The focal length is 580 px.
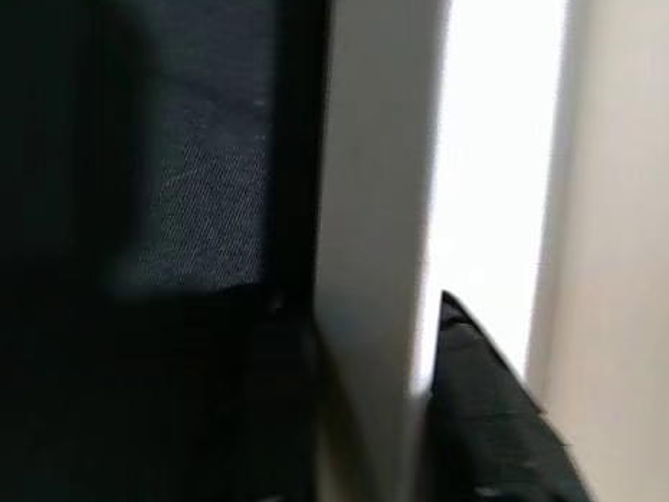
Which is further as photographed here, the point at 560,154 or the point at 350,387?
the point at 560,154

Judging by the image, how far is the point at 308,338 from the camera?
80 millimetres

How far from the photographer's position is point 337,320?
81 mm

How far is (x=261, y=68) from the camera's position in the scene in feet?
0.31

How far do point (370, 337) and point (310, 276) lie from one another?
0.03 meters

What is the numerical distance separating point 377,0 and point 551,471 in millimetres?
60

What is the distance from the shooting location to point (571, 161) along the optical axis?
0.14m

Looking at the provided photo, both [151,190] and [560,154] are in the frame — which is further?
[560,154]

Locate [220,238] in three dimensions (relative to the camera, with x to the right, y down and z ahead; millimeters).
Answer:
(-20, -2, 98)

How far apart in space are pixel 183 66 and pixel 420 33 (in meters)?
0.04

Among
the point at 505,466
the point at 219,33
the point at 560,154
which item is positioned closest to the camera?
the point at 505,466

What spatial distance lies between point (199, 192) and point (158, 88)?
18 mm

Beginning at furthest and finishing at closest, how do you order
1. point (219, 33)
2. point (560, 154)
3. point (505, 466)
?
point (560, 154), point (219, 33), point (505, 466)

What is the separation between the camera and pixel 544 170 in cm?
13.9

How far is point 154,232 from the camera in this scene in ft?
0.31

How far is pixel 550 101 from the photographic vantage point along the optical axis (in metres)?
0.14

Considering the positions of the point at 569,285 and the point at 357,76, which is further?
the point at 569,285

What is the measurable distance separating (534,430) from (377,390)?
0.064 feet

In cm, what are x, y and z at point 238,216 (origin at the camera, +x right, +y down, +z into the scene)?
(-1.7, -0.6, 9.8)

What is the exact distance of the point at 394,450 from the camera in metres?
0.07

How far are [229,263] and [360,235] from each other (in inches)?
1.20

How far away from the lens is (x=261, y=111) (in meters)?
0.10

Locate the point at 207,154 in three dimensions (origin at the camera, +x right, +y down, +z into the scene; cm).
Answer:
(-2.1, -1.6, 9.5)
